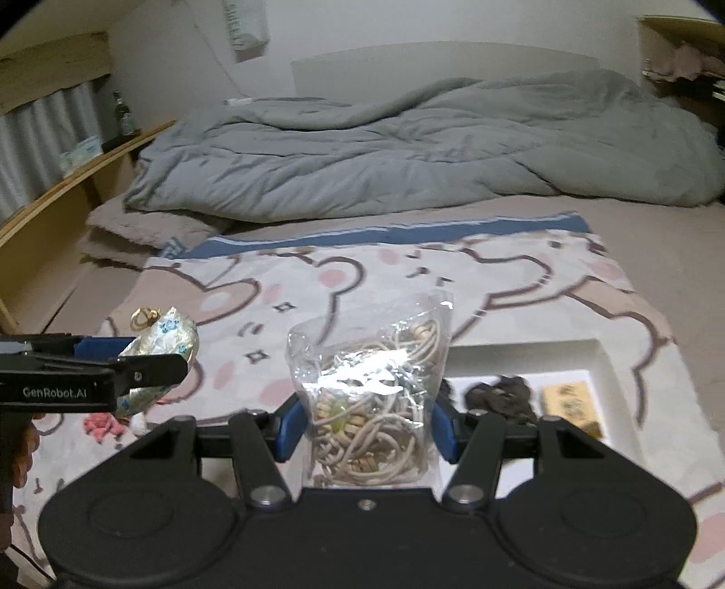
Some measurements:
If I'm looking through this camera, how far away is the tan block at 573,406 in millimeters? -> 279 millimetres
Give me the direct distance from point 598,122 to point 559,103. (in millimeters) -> 133 millimetres
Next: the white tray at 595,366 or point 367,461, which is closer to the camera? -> point 367,461
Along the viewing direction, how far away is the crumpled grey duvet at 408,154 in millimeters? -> 732 millimetres
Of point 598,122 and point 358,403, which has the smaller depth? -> point 358,403
